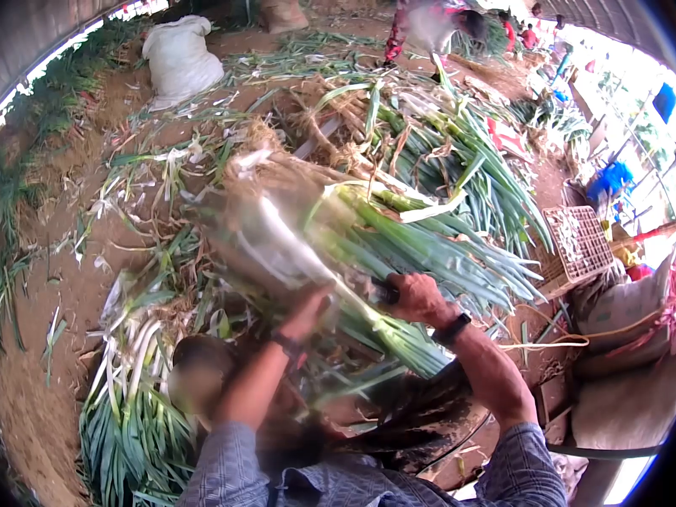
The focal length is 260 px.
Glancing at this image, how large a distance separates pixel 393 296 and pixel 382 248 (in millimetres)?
180

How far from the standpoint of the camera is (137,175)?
3.474 ft

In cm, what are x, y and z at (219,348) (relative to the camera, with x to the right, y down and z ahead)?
(-20.1, 16.6, 39.3)

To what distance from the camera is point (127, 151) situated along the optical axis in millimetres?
1101

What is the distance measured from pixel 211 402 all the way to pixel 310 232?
0.45 m

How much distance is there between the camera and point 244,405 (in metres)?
0.35

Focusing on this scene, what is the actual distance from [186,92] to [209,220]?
42.60 inches

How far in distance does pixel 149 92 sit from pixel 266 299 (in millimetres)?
1783

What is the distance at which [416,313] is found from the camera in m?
0.43

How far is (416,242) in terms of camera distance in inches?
22.41

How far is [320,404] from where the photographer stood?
77.1 centimetres

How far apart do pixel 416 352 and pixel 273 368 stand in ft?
1.10

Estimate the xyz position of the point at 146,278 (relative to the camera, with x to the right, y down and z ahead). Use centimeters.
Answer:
(-77.9, 11.1, 84.7)

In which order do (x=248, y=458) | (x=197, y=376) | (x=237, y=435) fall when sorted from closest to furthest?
(x=248, y=458) → (x=237, y=435) → (x=197, y=376)

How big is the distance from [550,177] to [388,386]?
163.1 centimetres

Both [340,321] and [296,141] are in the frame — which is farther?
[296,141]

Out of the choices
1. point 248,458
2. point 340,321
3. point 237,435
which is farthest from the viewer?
point 340,321

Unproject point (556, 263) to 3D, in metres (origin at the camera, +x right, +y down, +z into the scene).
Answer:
(0.915, 0.053, 0.790)

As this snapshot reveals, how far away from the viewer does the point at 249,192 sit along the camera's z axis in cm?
51.4

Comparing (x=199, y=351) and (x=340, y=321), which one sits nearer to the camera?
(x=199, y=351)

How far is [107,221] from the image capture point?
93.5cm

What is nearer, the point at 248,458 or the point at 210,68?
the point at 248,458

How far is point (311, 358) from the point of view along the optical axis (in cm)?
82.1
